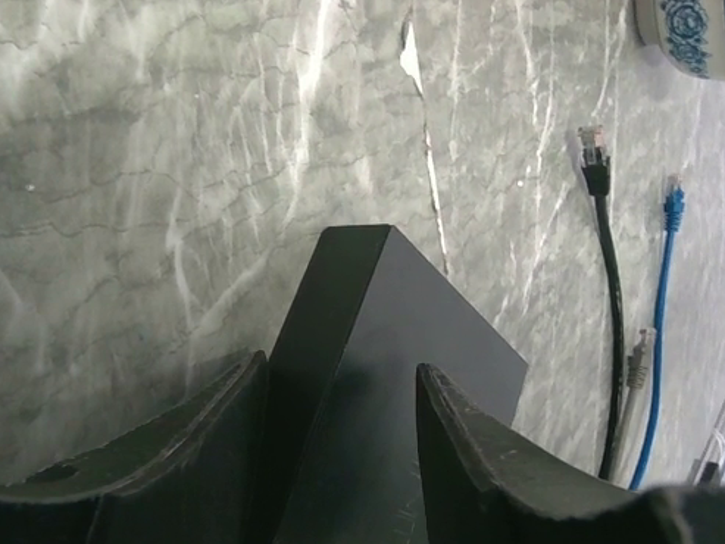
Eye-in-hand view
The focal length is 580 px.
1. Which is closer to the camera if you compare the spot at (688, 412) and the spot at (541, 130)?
The spot at (541, 130)
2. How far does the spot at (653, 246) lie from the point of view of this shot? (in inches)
17.1 inches
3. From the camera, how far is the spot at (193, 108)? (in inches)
5.4 inches
